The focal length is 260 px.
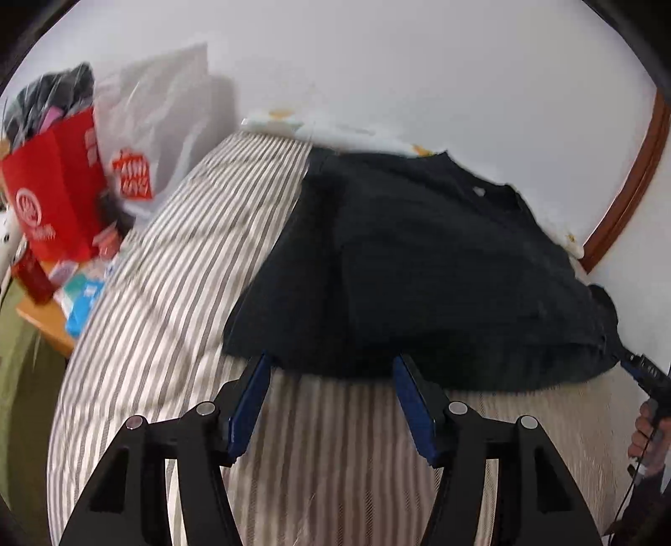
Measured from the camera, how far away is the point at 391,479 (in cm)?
11.7

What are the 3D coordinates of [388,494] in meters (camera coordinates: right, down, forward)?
(0.033, 0.117, 0.111)

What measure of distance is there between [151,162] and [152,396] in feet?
1.157

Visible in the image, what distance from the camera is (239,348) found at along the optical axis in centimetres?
14.0

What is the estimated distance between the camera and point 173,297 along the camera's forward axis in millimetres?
156

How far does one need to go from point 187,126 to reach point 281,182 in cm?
21.0

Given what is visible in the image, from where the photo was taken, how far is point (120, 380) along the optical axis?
11.0 cm

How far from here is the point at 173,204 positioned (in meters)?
0.212

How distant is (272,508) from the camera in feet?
0.311

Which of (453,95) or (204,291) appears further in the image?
(453,95)

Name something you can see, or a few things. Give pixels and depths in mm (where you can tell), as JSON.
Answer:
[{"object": "white plastic bag", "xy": [142, 125], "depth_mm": 238}, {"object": "striped bed cover", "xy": [167, 302], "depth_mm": 153}, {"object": "red paper bag", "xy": [55, 189]}, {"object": "black T-shirt", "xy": [410, 269]}]

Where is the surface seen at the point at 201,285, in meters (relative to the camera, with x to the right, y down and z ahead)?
(-0.093, -0.003, 0.169)

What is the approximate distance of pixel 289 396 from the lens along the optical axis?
0.455 ft

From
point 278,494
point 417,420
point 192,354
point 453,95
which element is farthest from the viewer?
point 453,95

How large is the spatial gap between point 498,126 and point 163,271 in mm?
543

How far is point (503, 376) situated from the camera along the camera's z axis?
0.168 m

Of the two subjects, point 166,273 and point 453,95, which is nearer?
point 166,273

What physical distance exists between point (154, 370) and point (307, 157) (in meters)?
0.317
